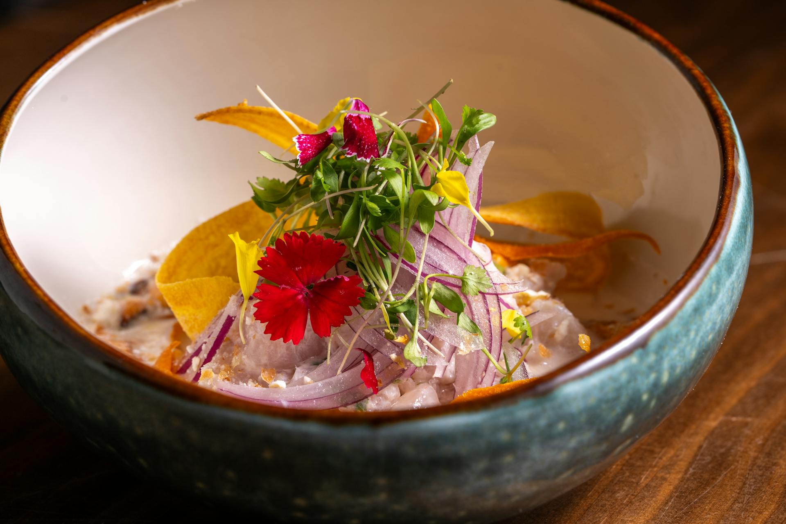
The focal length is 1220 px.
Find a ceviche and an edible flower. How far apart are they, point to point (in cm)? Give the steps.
Ceviche: pixel (365, 271), depth ≈ 30.7 cm
Edible flower: pixel (303, 287), depth ≈ 30.1 cm
Gap in the image plane ≈ 1.6 cm
Depth gap = 30.7 − 30.1 = 0.6 cm
Straight-line distance = √(gap in the image plane² + depth gap²) = √(1.6² + 0.6²) = 1.7 cm
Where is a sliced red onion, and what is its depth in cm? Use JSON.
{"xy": [321, 389], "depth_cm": 30.3}
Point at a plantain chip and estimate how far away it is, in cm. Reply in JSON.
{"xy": [207, 266], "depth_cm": 36.9}
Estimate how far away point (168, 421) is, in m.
0.253
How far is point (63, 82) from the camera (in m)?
0.370
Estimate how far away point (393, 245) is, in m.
0.307
